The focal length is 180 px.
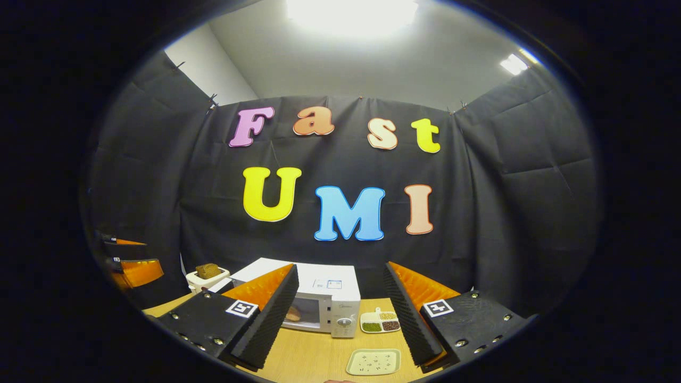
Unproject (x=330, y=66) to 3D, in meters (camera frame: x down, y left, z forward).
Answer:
(-1.800, 0.135, 1.511)

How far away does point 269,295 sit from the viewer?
0.288 ft

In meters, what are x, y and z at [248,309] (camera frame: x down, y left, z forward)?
(0.068, 0.049, 0.060)

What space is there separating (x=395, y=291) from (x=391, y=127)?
104.8 cm

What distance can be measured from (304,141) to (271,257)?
2.340ft

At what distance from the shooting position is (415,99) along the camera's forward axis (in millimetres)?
1901

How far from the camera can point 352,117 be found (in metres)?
0.95

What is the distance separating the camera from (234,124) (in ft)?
2.73

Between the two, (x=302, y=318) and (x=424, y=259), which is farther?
(x=424, y=259)

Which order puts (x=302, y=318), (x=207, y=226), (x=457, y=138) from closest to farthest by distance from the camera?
1. (x=302, y=318)
2. (x=207, y=226)
3. (x=457, y=138)

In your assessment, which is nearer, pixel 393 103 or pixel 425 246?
pixel 425 246

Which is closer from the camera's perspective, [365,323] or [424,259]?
[365,323]

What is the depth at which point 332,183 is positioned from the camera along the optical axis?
0.86 metres

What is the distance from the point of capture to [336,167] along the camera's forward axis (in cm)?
87.6

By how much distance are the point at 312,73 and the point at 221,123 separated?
4.946ft

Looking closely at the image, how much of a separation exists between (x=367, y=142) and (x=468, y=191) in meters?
0.68

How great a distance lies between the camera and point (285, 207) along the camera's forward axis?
0.80 meters

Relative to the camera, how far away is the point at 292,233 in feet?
2.60

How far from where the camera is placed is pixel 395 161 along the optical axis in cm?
90.8

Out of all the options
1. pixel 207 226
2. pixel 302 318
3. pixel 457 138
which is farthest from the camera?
pixel 457 138

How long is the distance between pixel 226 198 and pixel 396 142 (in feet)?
3.37

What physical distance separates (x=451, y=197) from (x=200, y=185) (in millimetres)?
1462

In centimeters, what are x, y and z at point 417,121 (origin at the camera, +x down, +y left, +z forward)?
(-56.4, -50.9, 96.7)
